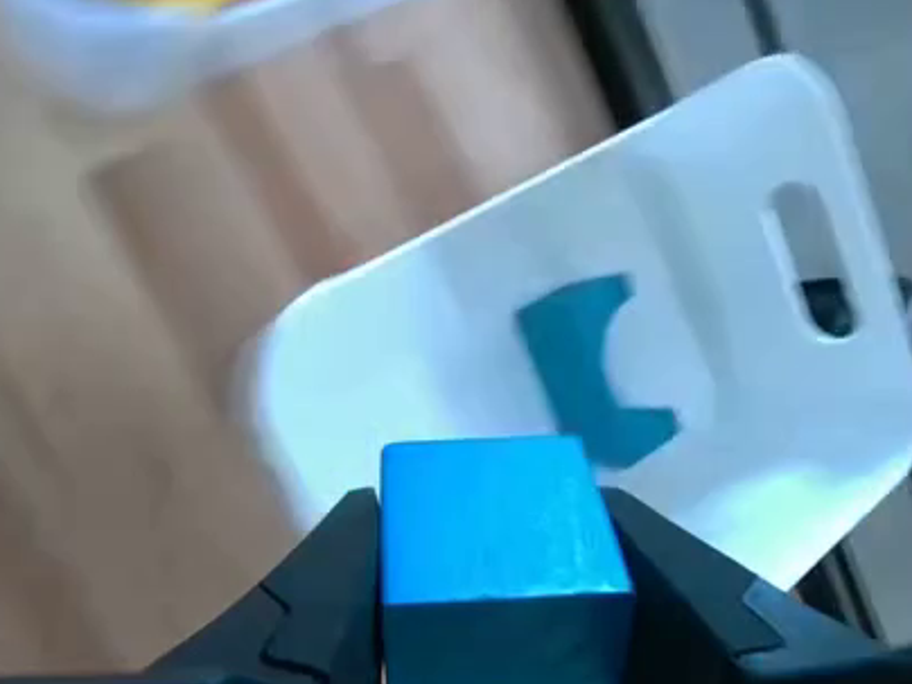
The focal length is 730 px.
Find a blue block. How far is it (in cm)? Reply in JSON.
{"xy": [504, 572], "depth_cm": 8.2}
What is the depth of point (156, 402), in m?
0.21
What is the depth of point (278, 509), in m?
0.23
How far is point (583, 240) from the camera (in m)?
0.27
